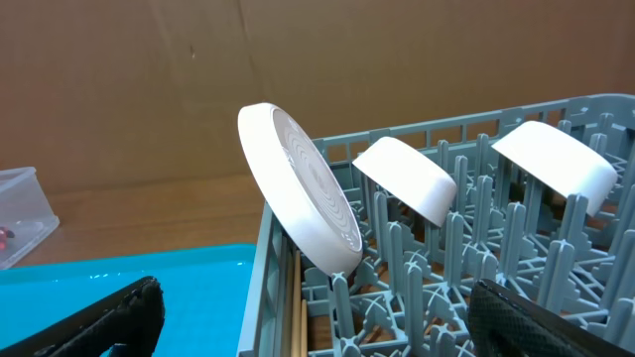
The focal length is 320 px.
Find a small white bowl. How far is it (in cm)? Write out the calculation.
Location: (391, 163)
Opposite edges: (370, 146), (450, 205)
Apparent size = √((450 − 370)² + (205 − 146)²) = 99 px
True size ≈ 10.0 cm
Distance = focal length × true size ÷ apparent size = 320 × 10.0 ÷ 99 = 32.3 cm
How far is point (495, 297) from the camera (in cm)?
8.2
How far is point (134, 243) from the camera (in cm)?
48.0
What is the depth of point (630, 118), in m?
0.402
